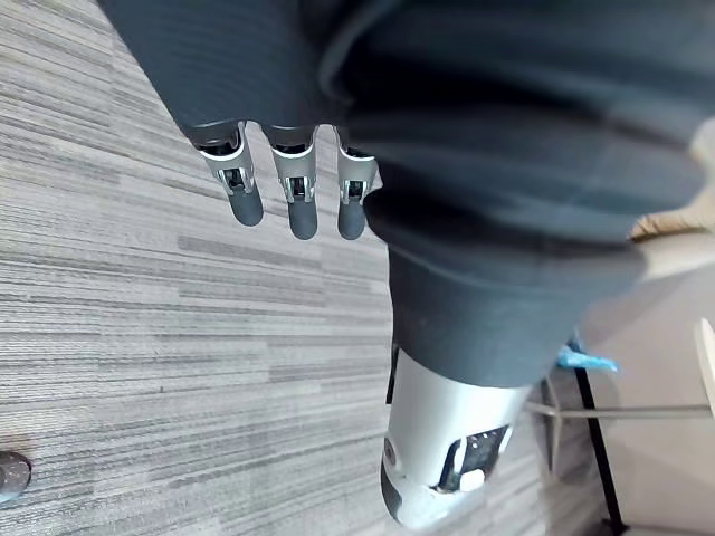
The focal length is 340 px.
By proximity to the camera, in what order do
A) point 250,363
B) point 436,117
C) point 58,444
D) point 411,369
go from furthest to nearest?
point 250,363, point 58,444, point 411,369, point 436,117

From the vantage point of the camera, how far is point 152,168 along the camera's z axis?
2.002 feet

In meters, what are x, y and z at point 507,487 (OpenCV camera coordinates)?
(0.449, 0.660, 1.070)

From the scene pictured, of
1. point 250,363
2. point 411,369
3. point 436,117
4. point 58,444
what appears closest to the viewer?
point 436,117

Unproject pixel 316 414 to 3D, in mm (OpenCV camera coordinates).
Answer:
(-104, 287, 712)

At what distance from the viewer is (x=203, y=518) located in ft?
1.780

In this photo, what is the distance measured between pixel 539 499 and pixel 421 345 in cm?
146.7

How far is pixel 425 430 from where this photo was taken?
0.070 m

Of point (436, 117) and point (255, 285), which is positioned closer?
point (436, 117)

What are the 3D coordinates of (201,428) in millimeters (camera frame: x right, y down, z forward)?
(-276, 251, 570)

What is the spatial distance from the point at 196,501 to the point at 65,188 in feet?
1.755

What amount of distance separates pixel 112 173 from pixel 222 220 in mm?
186

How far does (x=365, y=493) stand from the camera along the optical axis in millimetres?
748

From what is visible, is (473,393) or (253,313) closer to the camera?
(473,393)

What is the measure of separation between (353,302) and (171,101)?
769 millimetres

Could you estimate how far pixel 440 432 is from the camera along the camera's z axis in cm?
6.7

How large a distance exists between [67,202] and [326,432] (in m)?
0.616

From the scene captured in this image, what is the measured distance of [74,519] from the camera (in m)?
0.446

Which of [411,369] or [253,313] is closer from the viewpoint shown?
[411,369]

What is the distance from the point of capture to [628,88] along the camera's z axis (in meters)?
0.040

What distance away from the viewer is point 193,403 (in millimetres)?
571

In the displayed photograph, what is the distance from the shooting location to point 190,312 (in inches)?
23.57

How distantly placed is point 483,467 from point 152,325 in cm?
62.0
